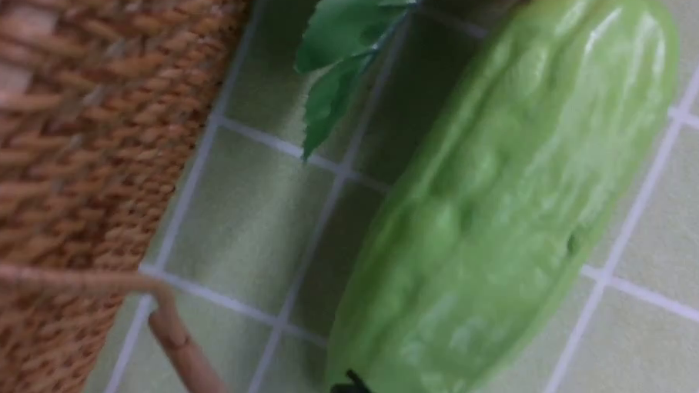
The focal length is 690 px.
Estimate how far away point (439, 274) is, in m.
0.152
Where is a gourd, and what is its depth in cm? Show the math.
Location: (504, 208)
Endpoints: (419, 151), (587, 258)
Size in the image = √((587 - 419)² + (258 - 151)²) = 199 px
Physical size ≈ 4.5 cm
Depth = focal length × physical size / size in the image = 690 × 4.5 / 199 = 15.6 cm
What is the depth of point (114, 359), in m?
0.205
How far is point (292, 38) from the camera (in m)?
0.190
